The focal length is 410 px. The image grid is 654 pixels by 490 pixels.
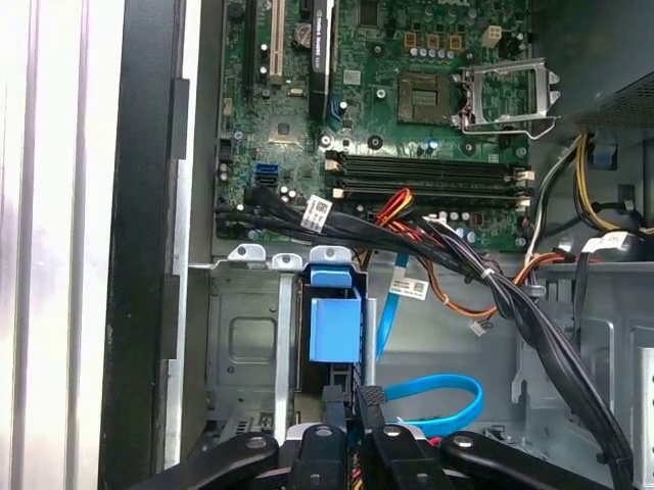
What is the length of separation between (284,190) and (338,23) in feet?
0.468

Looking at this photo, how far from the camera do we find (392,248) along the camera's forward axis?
250mm

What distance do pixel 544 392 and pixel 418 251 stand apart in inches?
5.23

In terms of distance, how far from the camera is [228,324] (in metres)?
0.316

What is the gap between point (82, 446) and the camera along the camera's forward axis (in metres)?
0.311

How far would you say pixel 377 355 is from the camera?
25.5 centimetres

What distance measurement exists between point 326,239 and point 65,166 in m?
0.226

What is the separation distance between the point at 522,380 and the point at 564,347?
56mm

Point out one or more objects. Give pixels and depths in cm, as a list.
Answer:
- motherboard (408, 112): 31.7 cm
- disk (335, 328): 16.7 cm

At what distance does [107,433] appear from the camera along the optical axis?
143 millimetres

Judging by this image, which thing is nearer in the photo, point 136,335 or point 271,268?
point 136,335

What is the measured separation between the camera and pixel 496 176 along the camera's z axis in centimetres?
31.3

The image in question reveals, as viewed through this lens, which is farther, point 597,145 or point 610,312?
point 597,145

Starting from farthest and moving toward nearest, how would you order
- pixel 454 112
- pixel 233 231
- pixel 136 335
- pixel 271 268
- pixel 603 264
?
pixel 454 112 > pixel 233 231 > pixel 603 264 > pixel 271 268 > pixel 136 335

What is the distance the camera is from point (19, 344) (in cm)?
31.0

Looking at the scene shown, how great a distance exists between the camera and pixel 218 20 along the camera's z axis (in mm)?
296

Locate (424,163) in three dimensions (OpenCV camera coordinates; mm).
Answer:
(77, -66, 311)

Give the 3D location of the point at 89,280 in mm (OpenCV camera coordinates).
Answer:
(-184, 24, 316)
